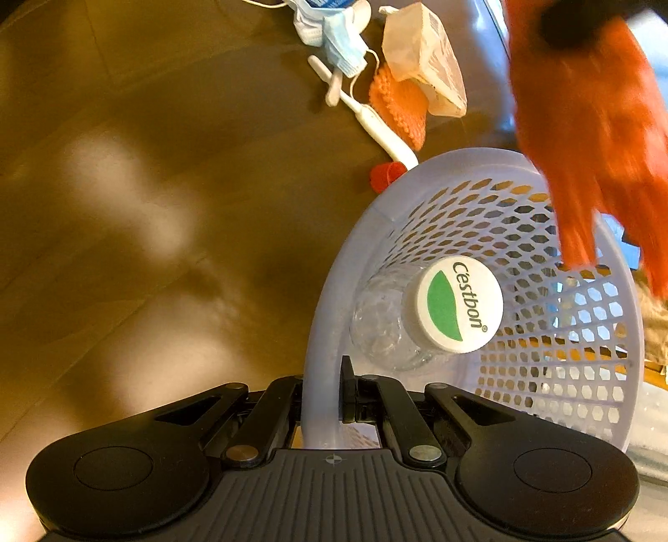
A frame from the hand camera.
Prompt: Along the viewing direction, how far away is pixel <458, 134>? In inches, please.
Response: 15.4 inches

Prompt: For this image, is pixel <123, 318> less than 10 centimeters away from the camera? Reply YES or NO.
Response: NO

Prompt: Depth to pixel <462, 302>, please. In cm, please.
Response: 10.3 centimeters

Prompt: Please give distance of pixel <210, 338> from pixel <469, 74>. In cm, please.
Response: 54.8 centimeters

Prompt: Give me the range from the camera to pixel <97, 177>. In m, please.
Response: 0.157 meters

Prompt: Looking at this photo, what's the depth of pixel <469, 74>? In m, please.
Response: 0.399 meters

